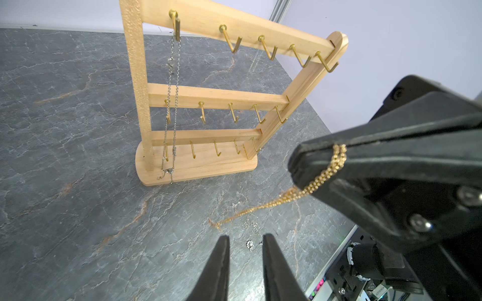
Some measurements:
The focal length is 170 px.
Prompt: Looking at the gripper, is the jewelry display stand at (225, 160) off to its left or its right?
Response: I'm going with left.

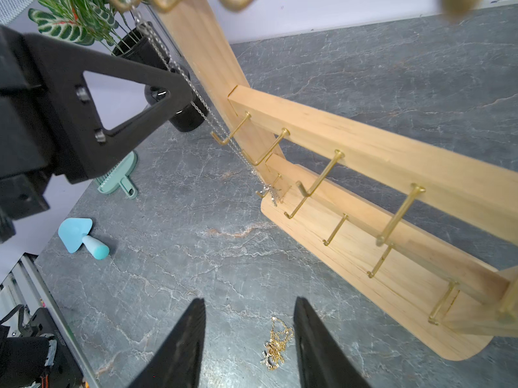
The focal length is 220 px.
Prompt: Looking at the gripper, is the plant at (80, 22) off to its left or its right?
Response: I'm going with left.

